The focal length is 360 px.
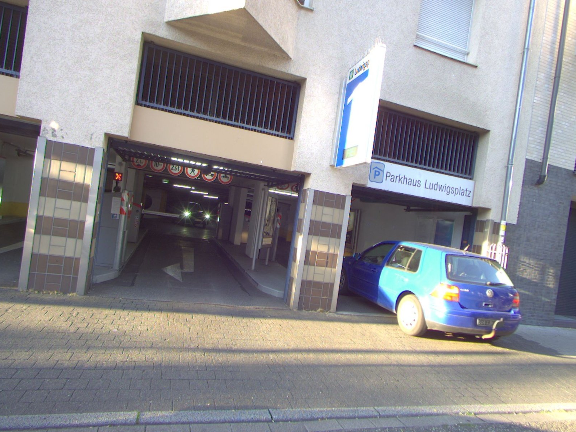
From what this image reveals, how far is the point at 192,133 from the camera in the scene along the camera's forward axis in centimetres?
555

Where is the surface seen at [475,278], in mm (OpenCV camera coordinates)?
(2818, 912, 5382)

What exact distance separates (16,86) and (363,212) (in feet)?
33.2

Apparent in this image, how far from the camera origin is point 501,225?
7135 mm

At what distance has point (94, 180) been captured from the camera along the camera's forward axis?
4963 mm

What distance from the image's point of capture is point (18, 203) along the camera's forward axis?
12.4 meters

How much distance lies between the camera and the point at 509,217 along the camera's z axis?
295 inches

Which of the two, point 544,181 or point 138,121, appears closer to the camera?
point 138,121

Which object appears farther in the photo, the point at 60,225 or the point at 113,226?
the point at 113,226

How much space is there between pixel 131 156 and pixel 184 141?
2643 mm

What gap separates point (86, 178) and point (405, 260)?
551 cm

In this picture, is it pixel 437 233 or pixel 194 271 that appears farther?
pixel 437 233

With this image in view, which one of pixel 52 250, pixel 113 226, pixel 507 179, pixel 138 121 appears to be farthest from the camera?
pixel 507 179

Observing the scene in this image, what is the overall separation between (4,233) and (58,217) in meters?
6.33

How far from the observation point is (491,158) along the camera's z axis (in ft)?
23.8

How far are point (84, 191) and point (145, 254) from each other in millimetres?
4642

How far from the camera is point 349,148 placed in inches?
220

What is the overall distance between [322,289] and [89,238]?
12.2 ft

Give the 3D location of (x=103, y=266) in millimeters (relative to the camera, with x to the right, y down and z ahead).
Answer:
(-3461, 903, 6551)

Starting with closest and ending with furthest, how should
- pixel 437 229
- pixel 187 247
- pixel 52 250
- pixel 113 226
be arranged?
pixel 52 250, pixel 113 226, pixel 437 229, pixel 187 247

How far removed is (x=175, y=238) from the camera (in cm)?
1368

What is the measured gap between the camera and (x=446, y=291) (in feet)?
17.0

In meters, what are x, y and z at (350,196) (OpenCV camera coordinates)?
(1.09, -0.32, 6.25)
